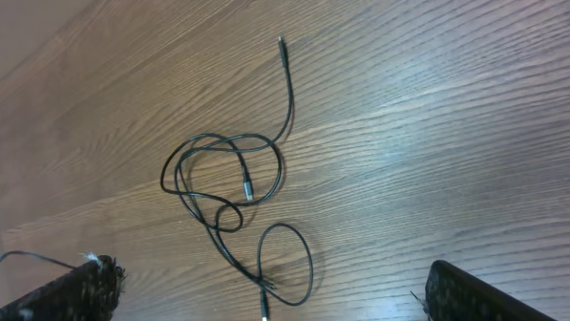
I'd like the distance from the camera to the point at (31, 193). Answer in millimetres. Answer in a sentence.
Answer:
The range from the camera to the point at (31, 193) is 759 mm.
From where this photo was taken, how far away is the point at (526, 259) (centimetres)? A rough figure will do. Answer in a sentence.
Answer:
Looking through the camera, the point at (526, 259) is about 33 cm away.
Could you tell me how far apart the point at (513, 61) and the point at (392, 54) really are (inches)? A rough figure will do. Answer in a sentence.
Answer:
The actual distance between the point at (513, 61) and the point at (392, 54) is close to 5 in.
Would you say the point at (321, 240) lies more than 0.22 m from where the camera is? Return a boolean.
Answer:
True
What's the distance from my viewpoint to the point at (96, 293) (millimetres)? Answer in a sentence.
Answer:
The depth of the point at (96, 293) is 79 mm.
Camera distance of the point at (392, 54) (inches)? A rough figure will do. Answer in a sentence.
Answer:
The estimated depth of the point at (392, 54) from the camera is 15 in.
